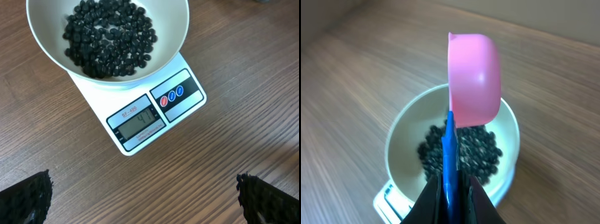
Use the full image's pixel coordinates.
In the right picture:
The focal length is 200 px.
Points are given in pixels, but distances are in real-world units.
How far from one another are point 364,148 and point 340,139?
7.5cm

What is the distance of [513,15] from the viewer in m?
0.455

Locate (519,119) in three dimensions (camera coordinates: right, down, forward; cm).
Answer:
(11.7, 1.3, 34.0)

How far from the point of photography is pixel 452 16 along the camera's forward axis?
55.5 centimetres

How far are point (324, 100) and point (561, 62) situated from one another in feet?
1.834

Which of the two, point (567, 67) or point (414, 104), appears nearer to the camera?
point (414, 104)

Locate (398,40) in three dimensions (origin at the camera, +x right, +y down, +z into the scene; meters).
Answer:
(-0.146, -0.201, 0.570)

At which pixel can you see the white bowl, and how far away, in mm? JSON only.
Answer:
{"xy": [404, 143], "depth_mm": 294}

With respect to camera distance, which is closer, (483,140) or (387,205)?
(483,140)

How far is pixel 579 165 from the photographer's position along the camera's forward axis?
0.278 metres

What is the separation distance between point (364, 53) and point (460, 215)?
1.999ft

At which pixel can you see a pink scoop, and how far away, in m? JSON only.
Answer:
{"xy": [475, 78], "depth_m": 0.124}

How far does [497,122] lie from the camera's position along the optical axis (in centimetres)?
28.3

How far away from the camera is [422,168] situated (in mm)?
298

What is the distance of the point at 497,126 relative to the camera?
11.23 inches

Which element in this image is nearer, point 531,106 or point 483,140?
point 483,140

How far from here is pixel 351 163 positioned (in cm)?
39.8

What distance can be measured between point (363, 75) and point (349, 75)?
4.9 cm

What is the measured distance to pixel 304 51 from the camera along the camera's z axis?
0.709 meters
